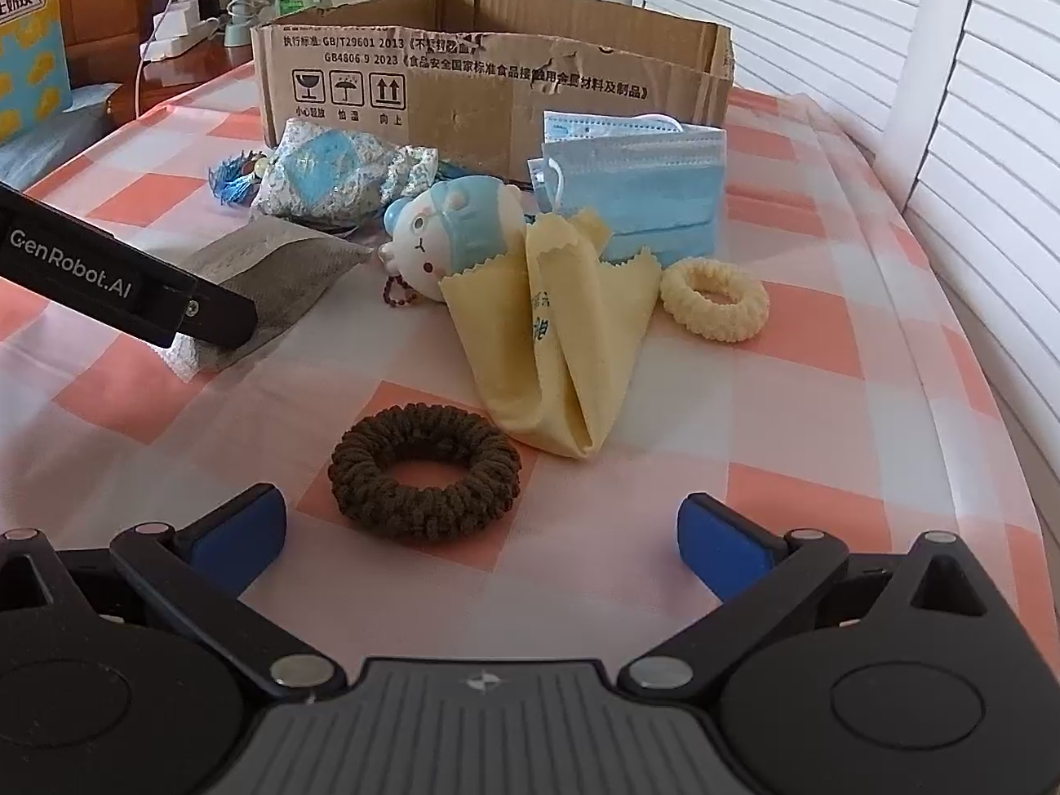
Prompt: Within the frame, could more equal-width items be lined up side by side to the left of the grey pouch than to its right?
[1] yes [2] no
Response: 2

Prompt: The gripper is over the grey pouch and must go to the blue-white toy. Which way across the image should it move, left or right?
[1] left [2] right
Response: 2

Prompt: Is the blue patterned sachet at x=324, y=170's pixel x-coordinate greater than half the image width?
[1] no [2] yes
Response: 1

